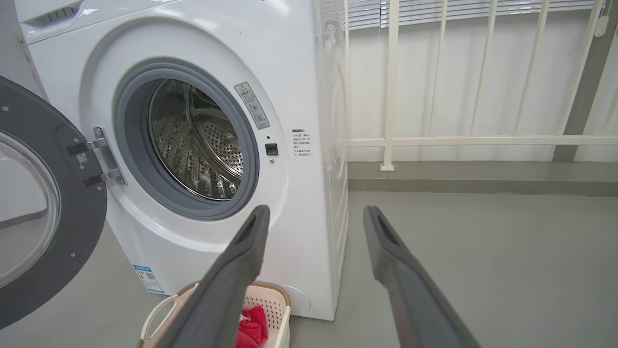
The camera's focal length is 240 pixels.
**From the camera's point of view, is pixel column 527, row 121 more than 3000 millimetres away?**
no

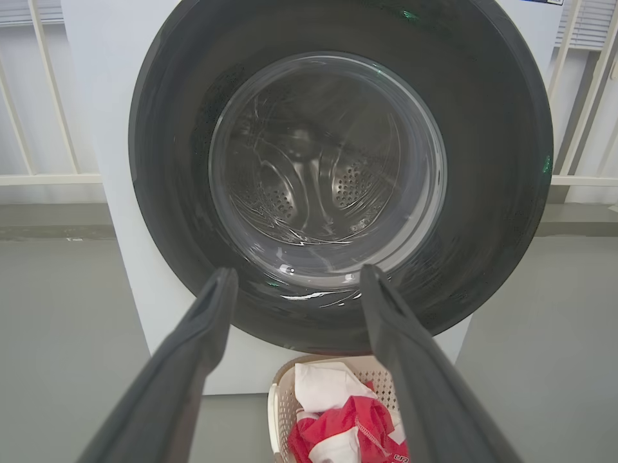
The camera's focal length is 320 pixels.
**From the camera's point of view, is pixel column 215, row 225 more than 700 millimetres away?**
no

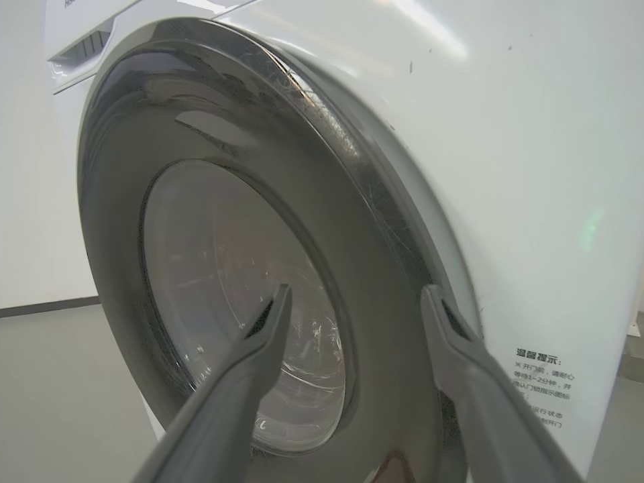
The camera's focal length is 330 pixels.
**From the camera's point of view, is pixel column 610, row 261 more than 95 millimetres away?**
yes

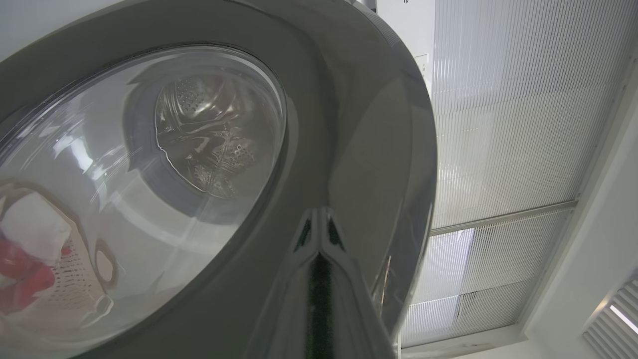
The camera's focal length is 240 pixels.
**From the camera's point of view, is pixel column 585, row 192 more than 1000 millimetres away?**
yes

